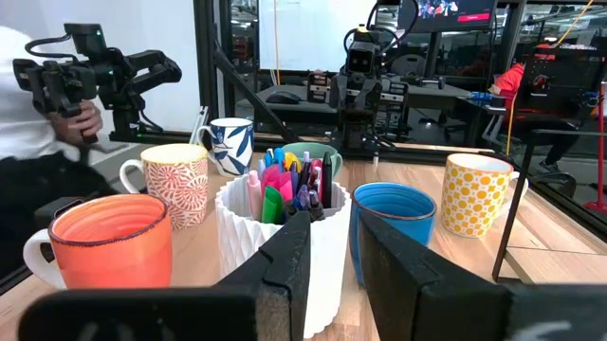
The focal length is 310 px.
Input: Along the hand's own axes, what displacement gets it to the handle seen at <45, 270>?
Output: The TCP reaches the handle seen at <45, 270> after a tool-frame translation of 247 mm to the left, 123 mm down and 127 mm forward.
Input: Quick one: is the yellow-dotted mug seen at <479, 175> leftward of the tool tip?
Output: No
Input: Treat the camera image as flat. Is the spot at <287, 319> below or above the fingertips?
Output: The spot at <287, 319> appears below the fingertips in the camera image.
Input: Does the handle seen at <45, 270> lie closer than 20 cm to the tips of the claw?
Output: No
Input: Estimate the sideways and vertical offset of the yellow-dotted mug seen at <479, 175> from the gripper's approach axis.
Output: Shift 212 mm to the right and 92 mm down.
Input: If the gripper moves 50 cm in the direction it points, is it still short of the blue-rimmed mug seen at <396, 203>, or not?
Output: No
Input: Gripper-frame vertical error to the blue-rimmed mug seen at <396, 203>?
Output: In the tool frame, the vertical correction needed to align with the blue-rimmed mug seen at <396, 203> is 104 mm down.
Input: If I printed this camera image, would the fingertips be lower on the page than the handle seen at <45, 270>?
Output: No.
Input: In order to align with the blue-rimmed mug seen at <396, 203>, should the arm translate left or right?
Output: Should be right.
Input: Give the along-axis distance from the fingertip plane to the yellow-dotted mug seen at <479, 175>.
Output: 280 mm ahead.
